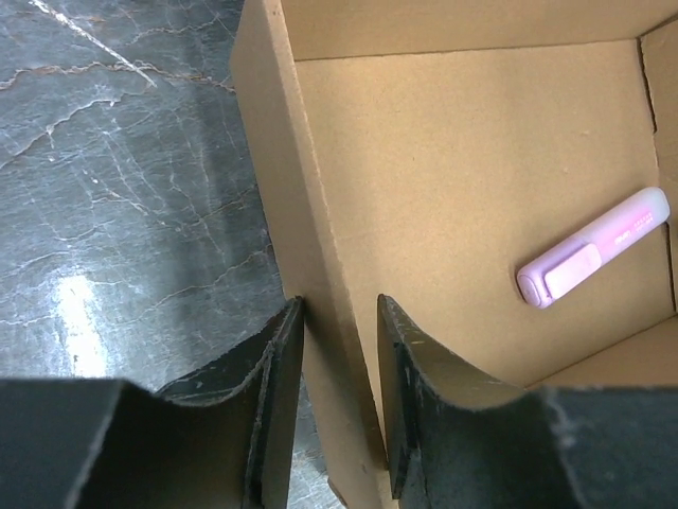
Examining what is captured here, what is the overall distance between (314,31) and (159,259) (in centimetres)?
10.4

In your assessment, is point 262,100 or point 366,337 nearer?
point 262,100

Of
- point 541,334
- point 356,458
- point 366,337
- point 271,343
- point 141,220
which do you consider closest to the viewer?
point 271,343

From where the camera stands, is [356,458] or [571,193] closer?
[356,458]

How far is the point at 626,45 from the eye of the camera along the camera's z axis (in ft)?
0.826

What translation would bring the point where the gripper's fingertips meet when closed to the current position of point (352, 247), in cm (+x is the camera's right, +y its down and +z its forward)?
(0.5, -2.2, 3.2)

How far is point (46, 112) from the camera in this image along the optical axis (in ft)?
0.465

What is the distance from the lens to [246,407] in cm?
6.4

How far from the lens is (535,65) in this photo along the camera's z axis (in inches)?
8.76

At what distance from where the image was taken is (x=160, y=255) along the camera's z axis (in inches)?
6.11

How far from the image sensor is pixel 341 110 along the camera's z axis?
0.179m

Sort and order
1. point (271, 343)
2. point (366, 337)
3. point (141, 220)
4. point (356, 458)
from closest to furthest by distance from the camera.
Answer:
point (271, 343), point (356, 458), point (141, 220), point (366, 337)

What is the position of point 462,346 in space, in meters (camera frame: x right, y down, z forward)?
(0.058, 0.044, 0.203)

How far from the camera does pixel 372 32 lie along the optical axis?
168mm

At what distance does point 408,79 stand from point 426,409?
0.165m

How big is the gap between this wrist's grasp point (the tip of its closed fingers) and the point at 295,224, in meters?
0.037

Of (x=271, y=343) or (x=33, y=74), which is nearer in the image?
(x=271, y=343)

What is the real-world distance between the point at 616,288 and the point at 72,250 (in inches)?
10.93

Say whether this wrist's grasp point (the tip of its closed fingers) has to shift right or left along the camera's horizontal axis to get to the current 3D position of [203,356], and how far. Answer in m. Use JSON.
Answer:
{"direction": "left", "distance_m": 0.053}

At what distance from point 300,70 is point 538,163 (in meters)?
0.136

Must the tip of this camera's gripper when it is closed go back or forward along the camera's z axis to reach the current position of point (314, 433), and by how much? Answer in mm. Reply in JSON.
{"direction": "forward", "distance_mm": 28}

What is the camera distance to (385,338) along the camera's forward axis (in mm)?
123

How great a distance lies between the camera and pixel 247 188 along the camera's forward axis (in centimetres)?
16.8

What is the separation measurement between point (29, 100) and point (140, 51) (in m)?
0.041

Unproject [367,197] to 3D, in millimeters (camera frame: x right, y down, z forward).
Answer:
(10, -25, 183)

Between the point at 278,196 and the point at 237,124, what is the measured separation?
46 millimetres

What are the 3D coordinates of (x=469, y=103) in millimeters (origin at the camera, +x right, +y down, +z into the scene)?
(62, -75, 205)
